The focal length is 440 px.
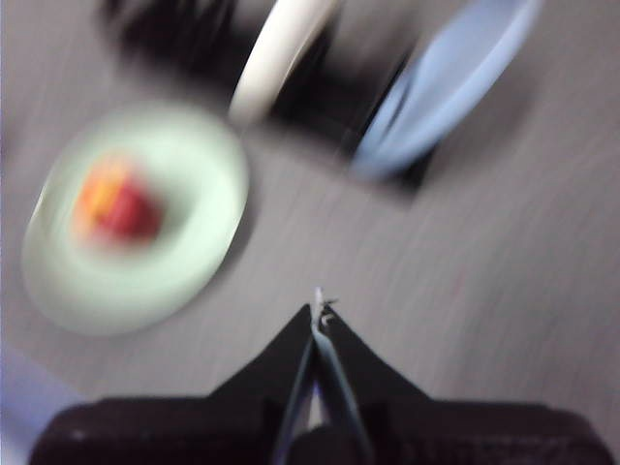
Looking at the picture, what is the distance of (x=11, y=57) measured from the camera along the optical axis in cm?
54.3

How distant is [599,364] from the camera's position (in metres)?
0.388

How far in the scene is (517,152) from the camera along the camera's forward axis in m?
0.495

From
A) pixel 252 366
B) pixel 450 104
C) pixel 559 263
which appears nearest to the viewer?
pixel 252 366

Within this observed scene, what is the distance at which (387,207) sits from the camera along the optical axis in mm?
459

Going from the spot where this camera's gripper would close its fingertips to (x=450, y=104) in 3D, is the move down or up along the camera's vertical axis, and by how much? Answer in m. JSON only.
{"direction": "up", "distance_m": 0.121}

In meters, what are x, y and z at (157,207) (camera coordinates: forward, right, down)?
(0.404, -0.148, -0.022)

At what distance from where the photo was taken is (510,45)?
319mm

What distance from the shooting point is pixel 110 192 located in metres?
0.377

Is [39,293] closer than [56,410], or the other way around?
[56,410]

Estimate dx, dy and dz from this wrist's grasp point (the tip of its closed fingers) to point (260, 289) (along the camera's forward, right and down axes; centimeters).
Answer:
(28.3, -5.5, 3.0)

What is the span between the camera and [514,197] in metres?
0.468

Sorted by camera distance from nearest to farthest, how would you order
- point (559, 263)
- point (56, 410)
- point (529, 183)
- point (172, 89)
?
point (56, 410) → point (559, 263) → point (529, 183) → point (172, 89)

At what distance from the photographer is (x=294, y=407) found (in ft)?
0.289

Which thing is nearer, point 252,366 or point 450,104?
point 252,366

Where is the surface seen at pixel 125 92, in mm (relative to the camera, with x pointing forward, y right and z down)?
(522, -229, -165)

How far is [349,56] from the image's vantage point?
0.557 meters

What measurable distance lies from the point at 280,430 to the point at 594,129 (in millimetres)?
570

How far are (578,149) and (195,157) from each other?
16.97 inches

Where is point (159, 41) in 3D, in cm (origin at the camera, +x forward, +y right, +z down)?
(51.5, -18.6, -22.3)

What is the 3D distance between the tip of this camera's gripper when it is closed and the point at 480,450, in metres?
0.082

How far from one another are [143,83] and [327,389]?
1.706 ft

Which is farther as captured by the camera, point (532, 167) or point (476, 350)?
point (532, 167)

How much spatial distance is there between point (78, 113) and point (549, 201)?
0.534 metres

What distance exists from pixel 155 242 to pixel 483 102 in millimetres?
407

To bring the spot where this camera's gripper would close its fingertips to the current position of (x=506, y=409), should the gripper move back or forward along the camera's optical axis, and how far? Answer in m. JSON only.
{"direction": "back", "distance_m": 0.076}

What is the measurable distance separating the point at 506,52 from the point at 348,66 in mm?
259
